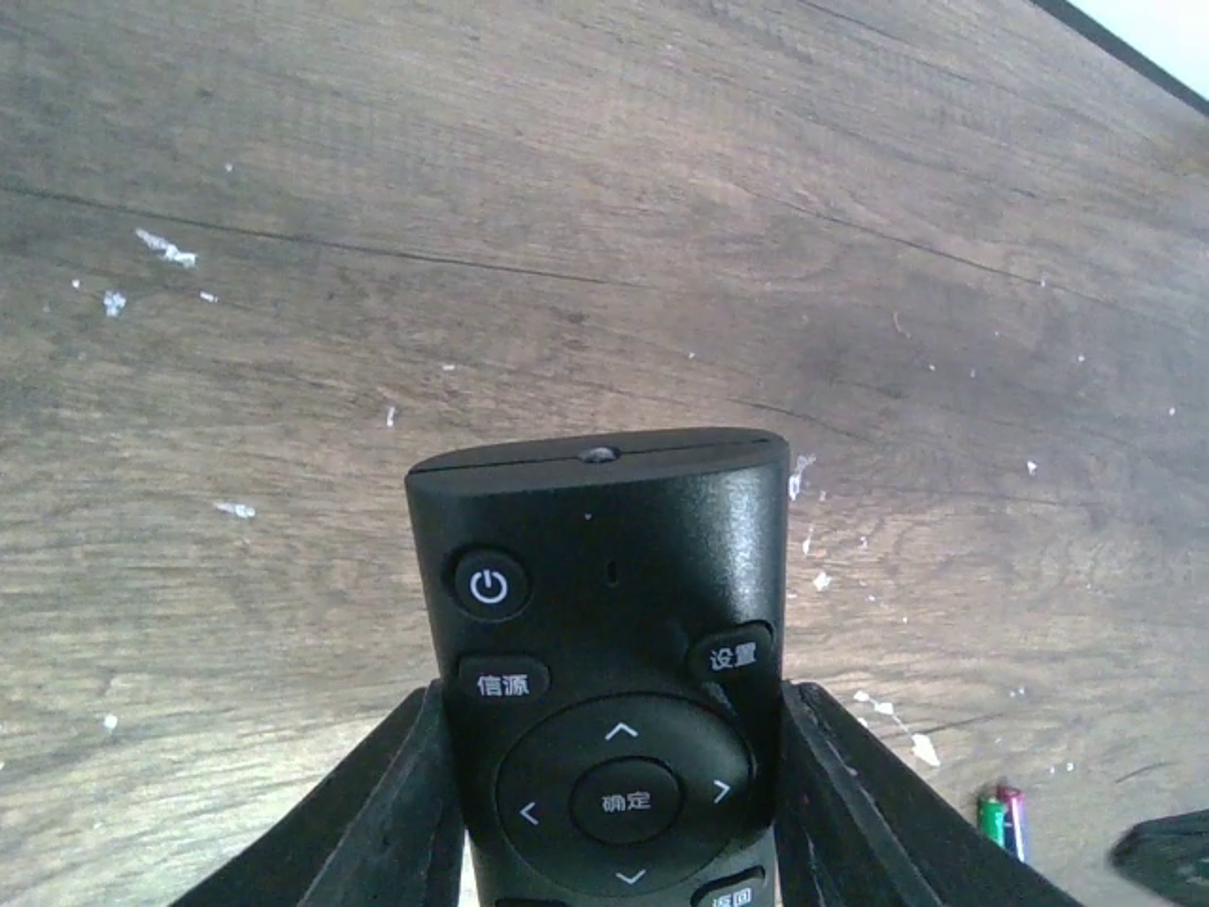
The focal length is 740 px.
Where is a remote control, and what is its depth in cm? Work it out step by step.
Pixel: (601, 571)
Edge pixels: (439, 667), (779, 667)
Apparent size = 779 - 439 = 340 px
Real size ~ 3.7 cm
Distance = focal length * real size / apparent size = 740 * 3.7 / 340 = 8.1 cm
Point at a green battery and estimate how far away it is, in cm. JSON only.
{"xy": [992, 811], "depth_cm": 35.5}
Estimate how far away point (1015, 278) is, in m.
0.40
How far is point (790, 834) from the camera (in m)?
0.08
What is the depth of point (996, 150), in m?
0.40
